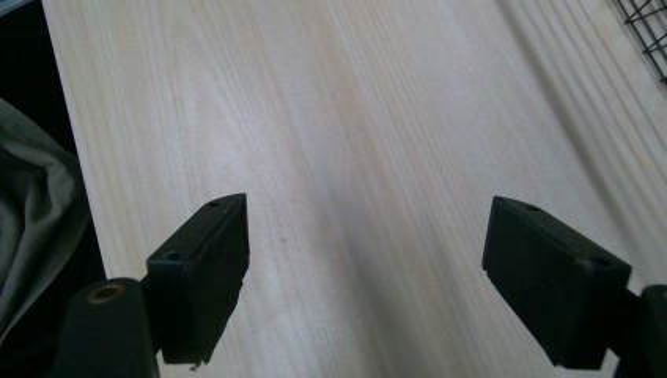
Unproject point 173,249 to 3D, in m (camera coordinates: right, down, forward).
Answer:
(-0.031, 0.012, 0.067)

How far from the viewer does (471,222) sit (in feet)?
0.440

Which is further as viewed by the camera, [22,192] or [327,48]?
[22,192]

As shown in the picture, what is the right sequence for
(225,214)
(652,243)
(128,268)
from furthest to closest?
(128,268), (652,243), (225,214)

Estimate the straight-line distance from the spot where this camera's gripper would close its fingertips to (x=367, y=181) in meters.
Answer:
0.033

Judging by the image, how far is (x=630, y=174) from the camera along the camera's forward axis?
0.128 m

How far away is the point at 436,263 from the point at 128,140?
0.152 m

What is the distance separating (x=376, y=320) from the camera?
134 mm

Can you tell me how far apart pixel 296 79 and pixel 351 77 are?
25mm

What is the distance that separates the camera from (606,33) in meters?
0.136

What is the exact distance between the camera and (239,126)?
0.511 ft

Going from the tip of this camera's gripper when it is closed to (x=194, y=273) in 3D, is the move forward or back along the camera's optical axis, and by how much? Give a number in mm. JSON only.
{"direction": "back", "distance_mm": 47}

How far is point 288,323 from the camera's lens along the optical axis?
13.9 centimetres

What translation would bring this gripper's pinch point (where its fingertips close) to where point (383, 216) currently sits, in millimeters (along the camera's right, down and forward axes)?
(12, 5, 28)

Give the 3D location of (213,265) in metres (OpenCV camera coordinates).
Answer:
(-0.026, 0.017, 0.074)

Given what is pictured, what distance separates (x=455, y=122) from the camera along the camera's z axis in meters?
0.141

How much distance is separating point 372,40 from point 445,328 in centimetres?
12.4

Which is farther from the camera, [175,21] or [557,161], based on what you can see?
[175,21]

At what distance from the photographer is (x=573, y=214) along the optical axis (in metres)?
0.129

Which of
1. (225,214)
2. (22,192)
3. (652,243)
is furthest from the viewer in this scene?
(22,192)

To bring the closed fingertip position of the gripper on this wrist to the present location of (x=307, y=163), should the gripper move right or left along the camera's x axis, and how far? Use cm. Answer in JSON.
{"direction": "left", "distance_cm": 2.0}

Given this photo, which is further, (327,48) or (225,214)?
(327,48)

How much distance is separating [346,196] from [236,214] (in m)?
0.063

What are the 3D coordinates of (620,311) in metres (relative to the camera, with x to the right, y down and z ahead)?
(0.053, 0.023, 0.063)

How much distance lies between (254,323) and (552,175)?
133 mm

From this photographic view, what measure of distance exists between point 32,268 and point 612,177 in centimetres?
34.8

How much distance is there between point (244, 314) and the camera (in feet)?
0.468
